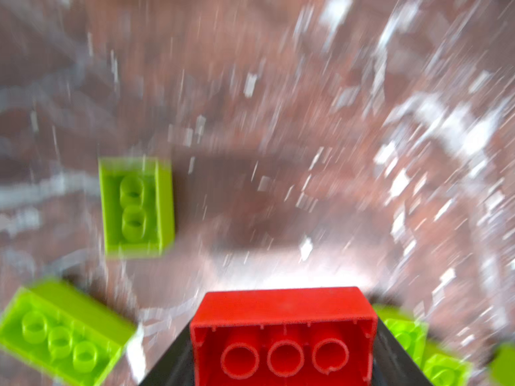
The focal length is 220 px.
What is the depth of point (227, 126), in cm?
15.4
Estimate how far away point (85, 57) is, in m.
0.142
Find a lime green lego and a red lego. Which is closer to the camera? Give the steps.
Lime green lego: at (57, 330), depth ≈ 13.4 cm
Red lego: at (283, 343), depth ≈ 7.4 cm
Compare the depths: 7.4 < 13.4
Answer: red lego
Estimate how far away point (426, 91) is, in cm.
16.7
